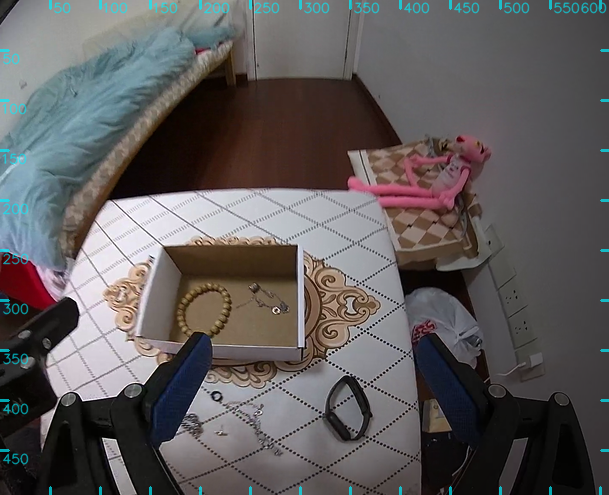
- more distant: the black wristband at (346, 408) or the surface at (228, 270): the surface at (228, 270)
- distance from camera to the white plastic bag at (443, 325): 577 mm
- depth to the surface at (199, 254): 305 mm
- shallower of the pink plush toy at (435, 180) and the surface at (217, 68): the pink plush toy at (435, 180)
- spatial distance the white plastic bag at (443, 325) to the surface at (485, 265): 235 mm
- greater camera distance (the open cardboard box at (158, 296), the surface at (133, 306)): the surface at (133, 306)
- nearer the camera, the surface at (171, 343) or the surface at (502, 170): the surface at (171, 343)
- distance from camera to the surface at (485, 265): 633 mm
